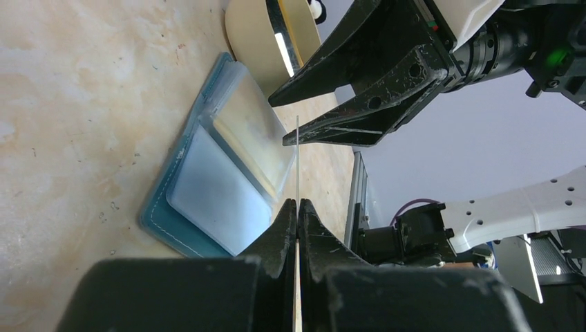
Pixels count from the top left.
### Which has the larger distance to the camera, the surface at <269, 216> or the surface at <455, 286>? Use a full sentence.
Between the surface at <269, 216> and the surface at <455, 286>, the one lying at greater depth is the surface at <269, 216>.

### how far between the surface at <553, 164> and the surface at <269, 216>
Use a full sentence.
Measured in 3D, the distance from the surface at <553, 164> to the surface at <269, 216> is 30.3 inches.

### Could you tell me how far apart the surface at <363, 152> and the surface at <455, 286> really are? Use a full sentence.
Measured in 3D, the distance from the surface at <363, 152> to the surface at <455, 286> is 30.6 inches.

### Of the surface at <385, 47> and the surface at <553, 164>, which sits deeper in the scene? Use a full sentence.
Measured from the camera, the farther of the surface at <385, 47> and the surface at <553, 164> is the surface at <553, 164>.

